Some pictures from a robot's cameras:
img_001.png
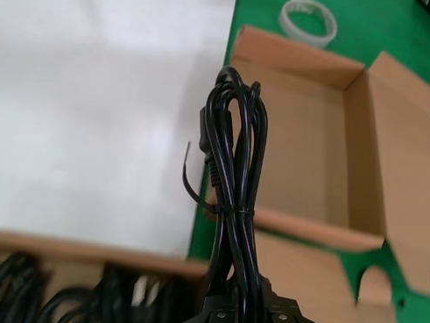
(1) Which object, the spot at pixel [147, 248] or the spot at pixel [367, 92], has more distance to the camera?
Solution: The spot at pixel [367, 92]
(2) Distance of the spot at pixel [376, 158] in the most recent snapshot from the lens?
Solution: Roughly 39.1 cm
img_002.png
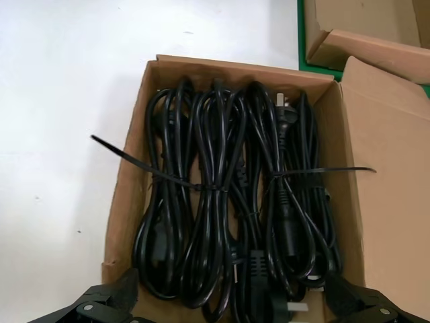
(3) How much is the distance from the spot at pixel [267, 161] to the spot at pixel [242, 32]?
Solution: Roughly 18.5 cm
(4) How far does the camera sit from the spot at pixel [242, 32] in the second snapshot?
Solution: Roughly 33.3 cm
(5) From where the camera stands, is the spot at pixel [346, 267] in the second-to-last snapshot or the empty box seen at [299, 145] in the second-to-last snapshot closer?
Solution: The spot at pixel [346, 267] in the second-to-last snapshot
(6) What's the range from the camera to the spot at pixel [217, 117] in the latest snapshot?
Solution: Roughly 23.4 cm
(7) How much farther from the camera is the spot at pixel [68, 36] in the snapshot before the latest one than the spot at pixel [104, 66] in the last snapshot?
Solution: 11.7 cm
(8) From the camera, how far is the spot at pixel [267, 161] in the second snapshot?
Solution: Roughly 25.1 cm
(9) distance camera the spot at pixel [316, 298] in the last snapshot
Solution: Roughly 24.1 cm
